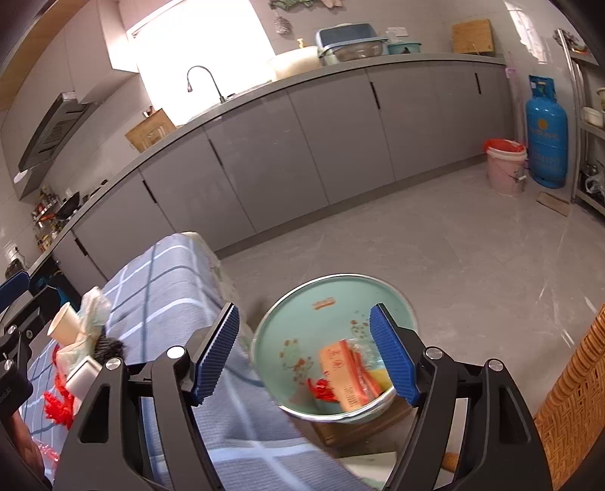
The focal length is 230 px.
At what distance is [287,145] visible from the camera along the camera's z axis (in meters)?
1.033

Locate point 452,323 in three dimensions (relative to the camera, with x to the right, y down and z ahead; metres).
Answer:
(0.447, 0.227, 0.573)

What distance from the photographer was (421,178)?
1.217m

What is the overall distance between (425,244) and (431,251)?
5.1cm

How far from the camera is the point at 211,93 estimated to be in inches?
48.46

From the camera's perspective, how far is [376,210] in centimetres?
117.9

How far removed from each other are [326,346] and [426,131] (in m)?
1.239

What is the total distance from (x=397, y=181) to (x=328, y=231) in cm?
50.2

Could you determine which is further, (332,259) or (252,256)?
(252,256)

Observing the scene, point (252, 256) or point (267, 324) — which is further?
point (252, 256)

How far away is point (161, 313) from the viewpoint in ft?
0.849

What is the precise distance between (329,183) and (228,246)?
2.154 ft

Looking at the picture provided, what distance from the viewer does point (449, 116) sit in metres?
1.006

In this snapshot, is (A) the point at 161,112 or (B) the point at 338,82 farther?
(A) the point at 161,112

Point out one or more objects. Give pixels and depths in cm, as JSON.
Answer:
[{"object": "basin", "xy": [302, 325], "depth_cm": 38.1}, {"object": "orange printed wrapper", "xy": [345, 372], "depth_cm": 33.0}]

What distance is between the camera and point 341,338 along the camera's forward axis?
0.419 metres

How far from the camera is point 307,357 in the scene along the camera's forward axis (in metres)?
0.404

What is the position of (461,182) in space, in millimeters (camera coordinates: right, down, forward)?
(927, -388, 1105)
